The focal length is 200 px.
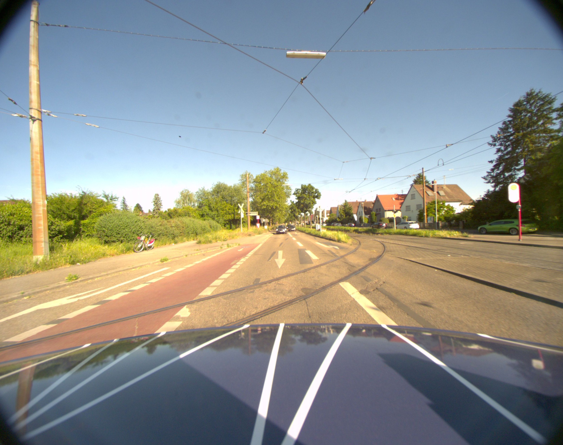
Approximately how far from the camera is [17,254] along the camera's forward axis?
7.85m

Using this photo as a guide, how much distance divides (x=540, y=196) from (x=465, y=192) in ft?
103

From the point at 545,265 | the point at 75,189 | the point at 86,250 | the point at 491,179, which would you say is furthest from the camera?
the point at 491,179

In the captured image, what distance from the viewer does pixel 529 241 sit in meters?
12.7

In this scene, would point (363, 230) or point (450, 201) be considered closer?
point (363, 230)

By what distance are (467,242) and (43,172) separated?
22.8 m

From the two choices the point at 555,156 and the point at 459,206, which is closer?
the point at 555,156

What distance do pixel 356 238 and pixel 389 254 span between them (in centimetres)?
1098

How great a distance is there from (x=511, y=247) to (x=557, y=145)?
14.6m

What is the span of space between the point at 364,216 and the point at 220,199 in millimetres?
45896

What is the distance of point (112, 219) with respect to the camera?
1226 centimetres

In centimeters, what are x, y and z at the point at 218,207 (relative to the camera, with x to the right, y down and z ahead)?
(-1152, -306, 3549)

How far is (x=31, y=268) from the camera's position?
6.86 metres

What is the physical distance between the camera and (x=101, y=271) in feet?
24.7

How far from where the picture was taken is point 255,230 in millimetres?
29124

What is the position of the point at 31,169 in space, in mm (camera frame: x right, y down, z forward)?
(-9553, -2086, 7513)

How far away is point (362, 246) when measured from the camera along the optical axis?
13.6 metres

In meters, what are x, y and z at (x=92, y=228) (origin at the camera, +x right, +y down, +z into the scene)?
(-13.93, 0.26, 14.46)

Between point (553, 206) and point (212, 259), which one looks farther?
point (553, 206)

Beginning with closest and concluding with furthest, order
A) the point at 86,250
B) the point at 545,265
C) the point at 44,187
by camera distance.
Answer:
the point at 545,265 → the point at 44,187 → the point at 86,250

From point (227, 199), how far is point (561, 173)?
43542mm

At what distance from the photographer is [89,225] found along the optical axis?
14.4 metres

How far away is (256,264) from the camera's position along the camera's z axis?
8448 millimetres
